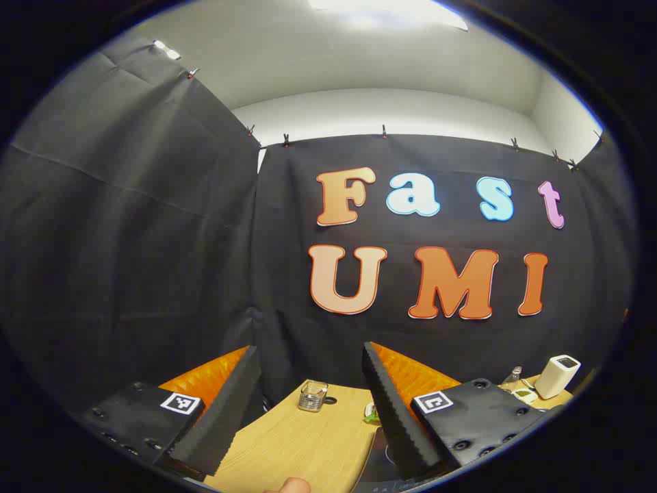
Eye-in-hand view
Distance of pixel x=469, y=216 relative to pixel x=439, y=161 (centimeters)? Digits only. 32
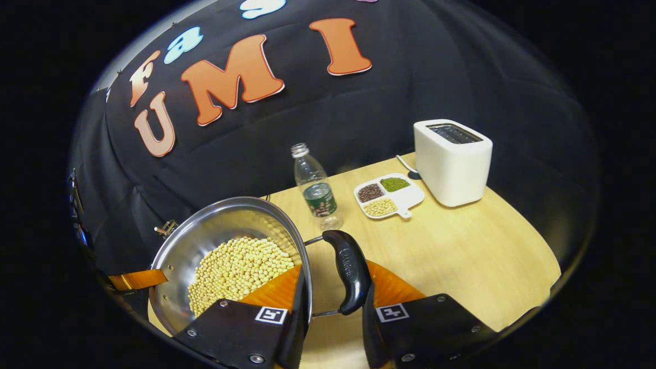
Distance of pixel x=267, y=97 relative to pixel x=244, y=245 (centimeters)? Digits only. 48
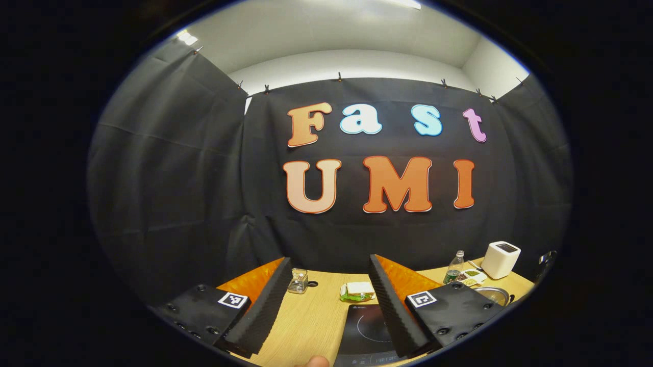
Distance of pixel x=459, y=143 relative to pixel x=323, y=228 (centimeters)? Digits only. 94
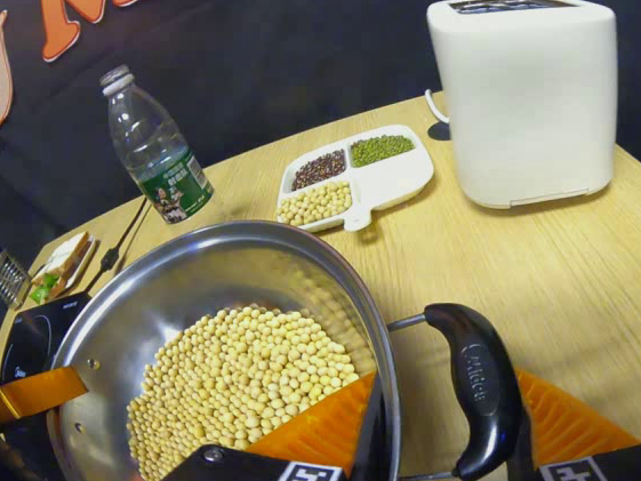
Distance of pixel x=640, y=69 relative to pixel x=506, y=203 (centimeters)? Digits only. 49
